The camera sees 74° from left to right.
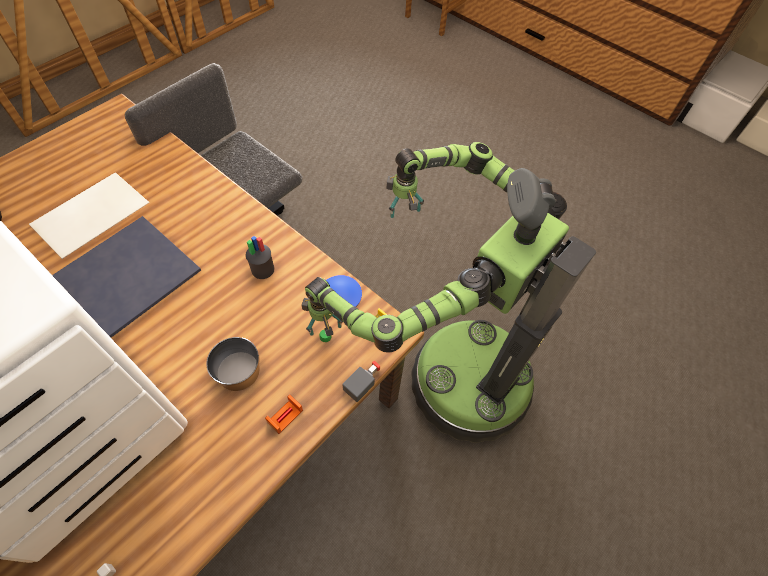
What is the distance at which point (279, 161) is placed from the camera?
8.620ft

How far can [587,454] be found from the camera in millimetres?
2413

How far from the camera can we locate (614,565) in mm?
2170

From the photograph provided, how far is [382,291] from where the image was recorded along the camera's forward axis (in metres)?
2.85

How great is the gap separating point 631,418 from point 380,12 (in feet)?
12.04

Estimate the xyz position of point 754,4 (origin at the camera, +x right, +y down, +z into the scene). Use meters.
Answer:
(2.244, -1.717, 3.096)

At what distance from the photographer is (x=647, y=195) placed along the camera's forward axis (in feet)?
10.84

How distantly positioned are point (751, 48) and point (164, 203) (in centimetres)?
420.0

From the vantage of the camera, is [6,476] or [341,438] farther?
[341,438]

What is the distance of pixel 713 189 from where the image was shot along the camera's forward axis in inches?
132.08

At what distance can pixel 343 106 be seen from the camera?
3.65 metres

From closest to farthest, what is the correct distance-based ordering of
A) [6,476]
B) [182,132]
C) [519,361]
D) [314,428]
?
[6,476] < [314,428] < [519,361] < [182,132]

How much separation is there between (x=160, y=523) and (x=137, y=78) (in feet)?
10.90

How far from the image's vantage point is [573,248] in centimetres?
149.8

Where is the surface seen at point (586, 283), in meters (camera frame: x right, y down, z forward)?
(1.159, -0.026, 2.926)

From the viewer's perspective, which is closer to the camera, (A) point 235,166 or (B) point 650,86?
(A) point 235,166

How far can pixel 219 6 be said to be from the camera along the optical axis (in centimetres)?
425.3

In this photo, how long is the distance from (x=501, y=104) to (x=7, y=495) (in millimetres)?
3577

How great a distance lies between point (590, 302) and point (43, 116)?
3.75 m

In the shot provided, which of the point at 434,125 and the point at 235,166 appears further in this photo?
the point at 434,125

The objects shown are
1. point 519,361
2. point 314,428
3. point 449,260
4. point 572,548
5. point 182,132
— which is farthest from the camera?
point 449,260

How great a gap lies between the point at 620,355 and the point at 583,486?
0.74 metres

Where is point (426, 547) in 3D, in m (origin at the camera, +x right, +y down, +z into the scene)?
(0.181, 1.107, 2.180)
